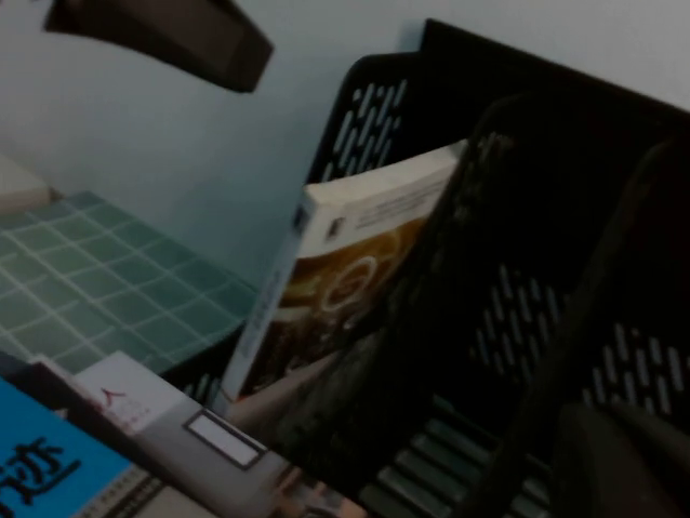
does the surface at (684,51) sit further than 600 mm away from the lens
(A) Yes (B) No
(B)
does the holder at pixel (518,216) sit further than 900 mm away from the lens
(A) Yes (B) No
(B)
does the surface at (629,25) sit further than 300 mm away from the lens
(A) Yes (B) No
(A)
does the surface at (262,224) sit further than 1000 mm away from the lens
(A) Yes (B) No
(B)
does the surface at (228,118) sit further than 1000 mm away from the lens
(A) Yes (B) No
(B)
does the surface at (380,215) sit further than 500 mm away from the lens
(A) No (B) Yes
(A)
